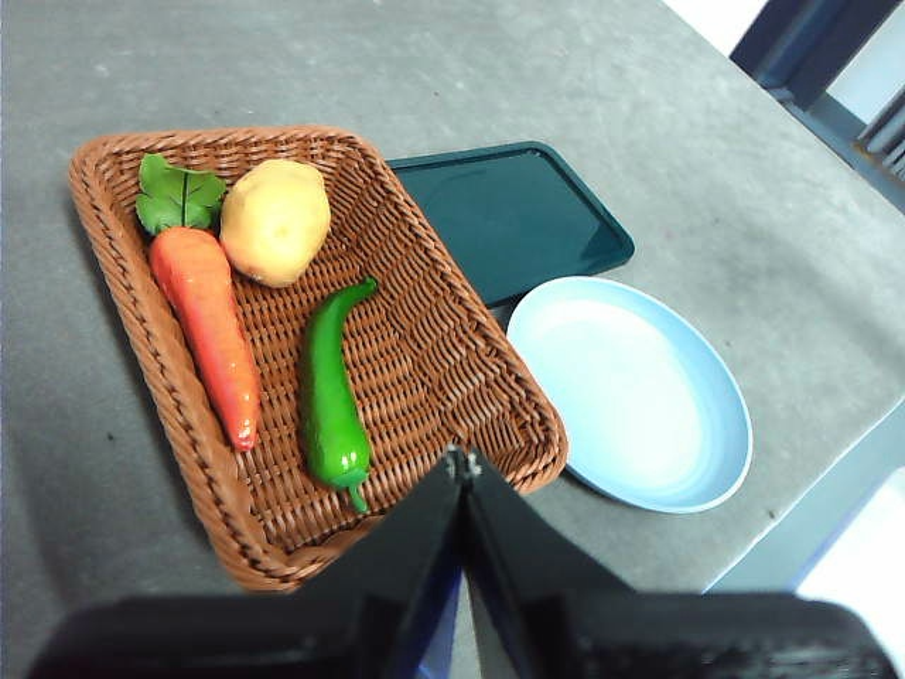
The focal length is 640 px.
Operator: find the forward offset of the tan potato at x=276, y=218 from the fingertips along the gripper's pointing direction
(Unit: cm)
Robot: 26.4 cm
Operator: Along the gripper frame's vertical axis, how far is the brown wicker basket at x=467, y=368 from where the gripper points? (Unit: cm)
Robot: down: 8.5 cm
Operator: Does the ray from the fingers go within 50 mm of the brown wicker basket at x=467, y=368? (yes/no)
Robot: no
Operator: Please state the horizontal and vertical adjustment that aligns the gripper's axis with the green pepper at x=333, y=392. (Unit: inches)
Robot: left: 2.8 in / down: 3.1 in
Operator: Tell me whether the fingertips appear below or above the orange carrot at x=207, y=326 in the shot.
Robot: below
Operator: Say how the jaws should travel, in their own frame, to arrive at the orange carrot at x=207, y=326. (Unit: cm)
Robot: left: 13.8 cm / down: 4.3 cm / forward: 21.3 cm
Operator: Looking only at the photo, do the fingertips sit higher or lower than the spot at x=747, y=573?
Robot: higher
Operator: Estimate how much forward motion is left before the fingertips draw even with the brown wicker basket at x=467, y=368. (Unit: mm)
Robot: 255 mm
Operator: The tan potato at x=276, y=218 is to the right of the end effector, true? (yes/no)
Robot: no
